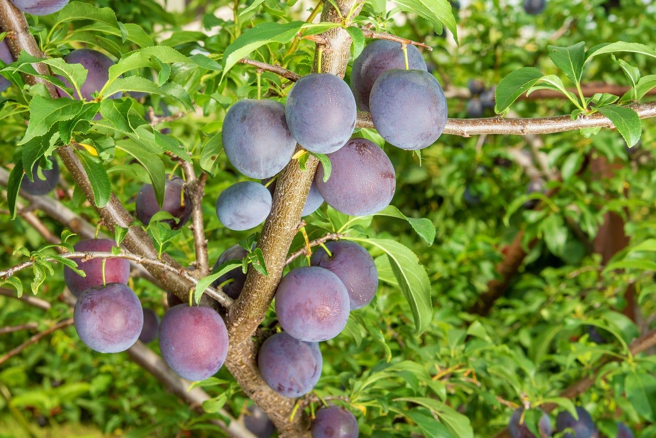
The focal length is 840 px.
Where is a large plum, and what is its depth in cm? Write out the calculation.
Position in the image: (320, 112)
Edge pixels: (317, 73), (324, 153)
Span in pixels = √((324 - 317)² + (153 - 73)²) = 80 px
Actual span ≈ 3.8 cm
Depth = focal length · actual span / span in pixels = 840 · 3.8 / 80 = 39.9 cm
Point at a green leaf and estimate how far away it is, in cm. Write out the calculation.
Position in the image: (407, 278)
Edge pixels: (384, 239), (429, 323)
Span in pixels = √((429 - 384)² + (323 - 239)²) = 95 px
Actual span ≈ 5.7 cm
Depth = focal length · actual span / span in pixels = 840 · 5.7 / 95 = 50.4 cm
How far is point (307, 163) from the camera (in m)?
0.437
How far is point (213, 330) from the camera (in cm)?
48.0
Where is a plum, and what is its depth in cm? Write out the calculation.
Position in the image: (408, 108)
Edge pixels: (386, 70), (429, 145)
Span in pixels = √((429 - 386)² + (145 - 70)²) = 86 px
Actual span ≈ 4.2 cm
Depth = focal length · actual span / span in pixels = 840 · 4.2 / 86 = 41.0 cm
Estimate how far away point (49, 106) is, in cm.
41.6
